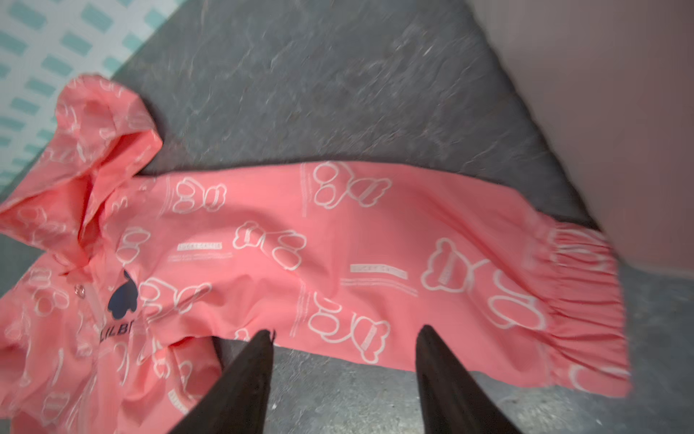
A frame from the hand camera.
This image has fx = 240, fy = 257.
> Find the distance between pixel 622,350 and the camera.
I'd say 4.8 in.
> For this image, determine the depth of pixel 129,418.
Roughly 8.2 in.
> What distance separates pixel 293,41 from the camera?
Close to 10.1 in.
